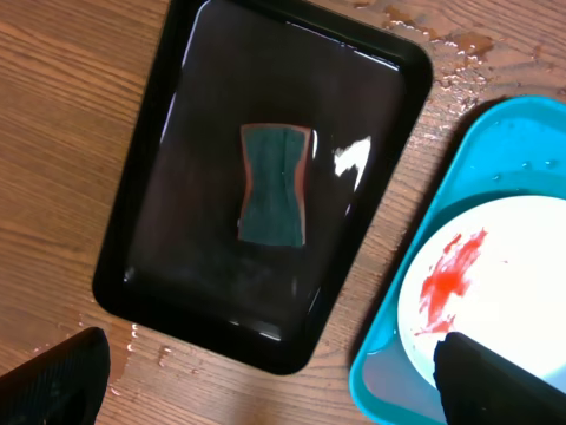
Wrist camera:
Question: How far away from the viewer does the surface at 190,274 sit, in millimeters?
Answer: 336 mm

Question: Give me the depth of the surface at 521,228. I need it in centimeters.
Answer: 31.1 cm

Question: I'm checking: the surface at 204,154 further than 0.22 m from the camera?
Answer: yep

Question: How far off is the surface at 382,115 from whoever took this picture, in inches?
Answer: 11.9 in

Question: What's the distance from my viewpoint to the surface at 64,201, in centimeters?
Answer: 33.0 cm

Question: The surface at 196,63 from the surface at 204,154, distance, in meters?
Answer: 0.071 m

